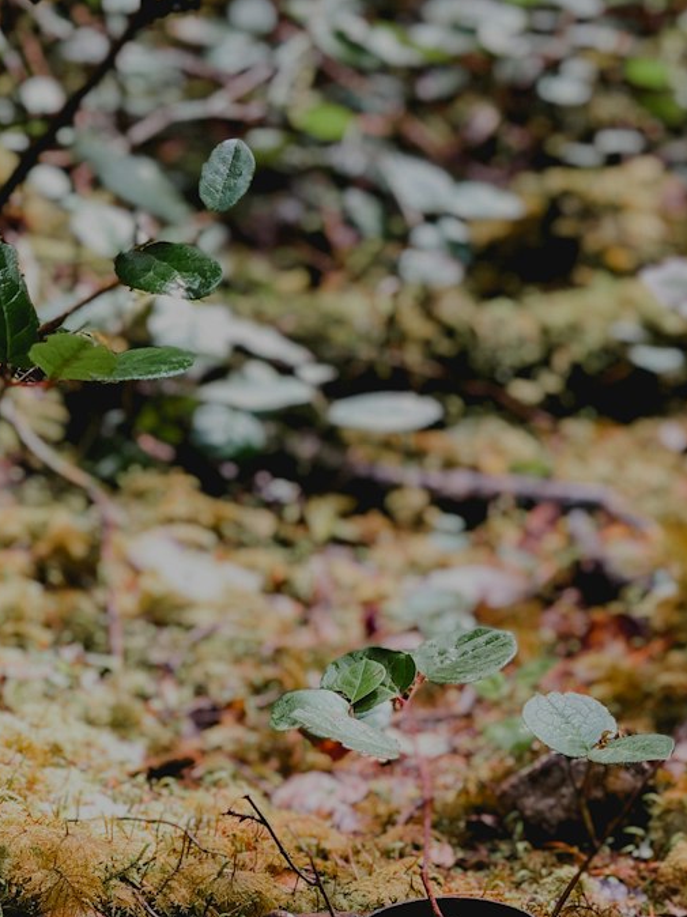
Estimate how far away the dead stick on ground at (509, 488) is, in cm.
158.2
